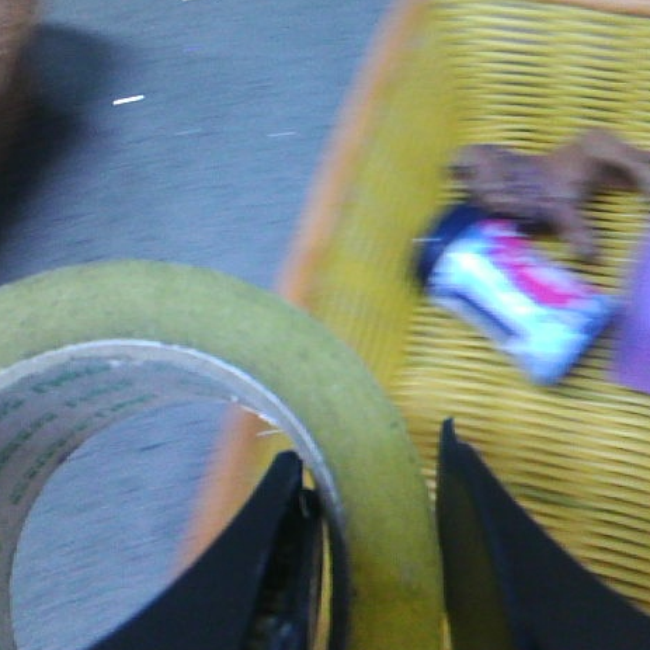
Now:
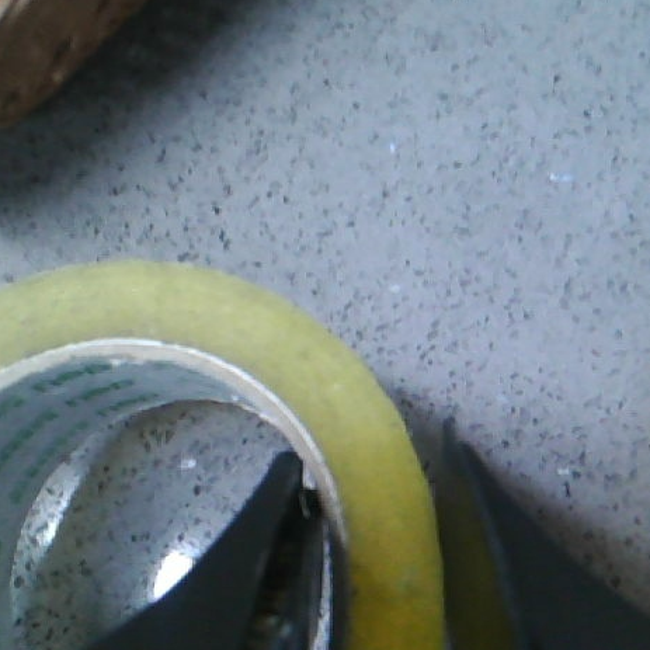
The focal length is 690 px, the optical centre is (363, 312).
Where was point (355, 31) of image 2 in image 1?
out of view
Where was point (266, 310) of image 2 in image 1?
moved
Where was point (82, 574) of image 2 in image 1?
out of view
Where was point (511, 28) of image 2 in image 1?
hidden
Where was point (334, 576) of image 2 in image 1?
moved
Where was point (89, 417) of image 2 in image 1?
moved
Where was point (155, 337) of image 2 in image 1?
moved
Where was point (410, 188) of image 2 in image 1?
hidden
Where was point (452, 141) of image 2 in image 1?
hidden
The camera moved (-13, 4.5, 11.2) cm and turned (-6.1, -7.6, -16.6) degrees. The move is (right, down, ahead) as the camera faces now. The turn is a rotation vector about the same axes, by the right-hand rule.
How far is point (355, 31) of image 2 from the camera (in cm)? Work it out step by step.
Same point in image 1: out of view, so can't triangulate
Depth ≈ 24.1 cm
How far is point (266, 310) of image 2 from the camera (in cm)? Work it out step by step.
Same point in image 1: it moved, so can't triangulate
Depth ≈ 10.2 cm
